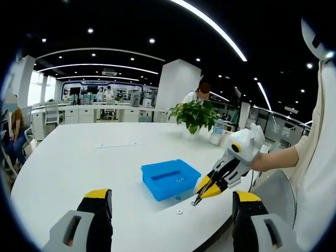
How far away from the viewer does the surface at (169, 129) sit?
110.2 centimeters
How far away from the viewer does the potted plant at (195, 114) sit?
76.4 centimeters
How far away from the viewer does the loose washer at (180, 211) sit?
22.9 centimeters
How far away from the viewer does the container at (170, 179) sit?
36.3 centimeters
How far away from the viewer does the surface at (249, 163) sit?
18.2 centimeters
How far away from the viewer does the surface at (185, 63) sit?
300.4 centimeters
